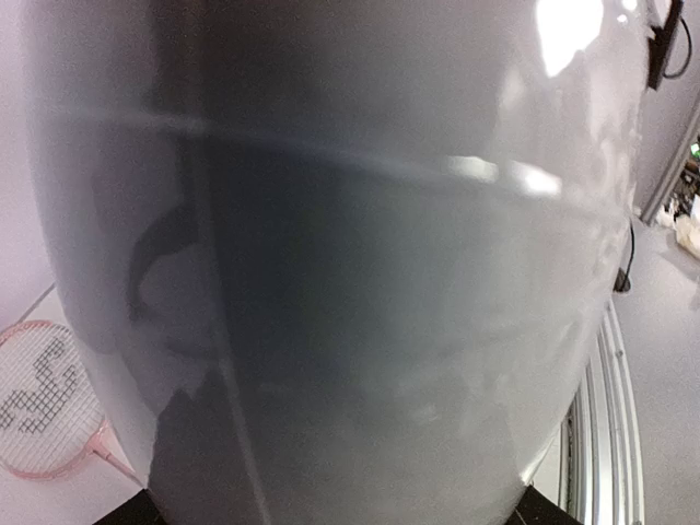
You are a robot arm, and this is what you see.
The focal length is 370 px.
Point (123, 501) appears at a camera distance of 25.9 centimeters.
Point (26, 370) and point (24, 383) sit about 1.9 centimeters from each other.
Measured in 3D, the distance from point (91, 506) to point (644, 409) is 64.6 centimeters.
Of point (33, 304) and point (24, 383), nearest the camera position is point (24, 383).
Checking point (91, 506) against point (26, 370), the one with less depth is point (91, 506).
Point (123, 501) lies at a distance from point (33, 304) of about 34.4 centimeters.
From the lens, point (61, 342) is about 37.7 centimeters away.
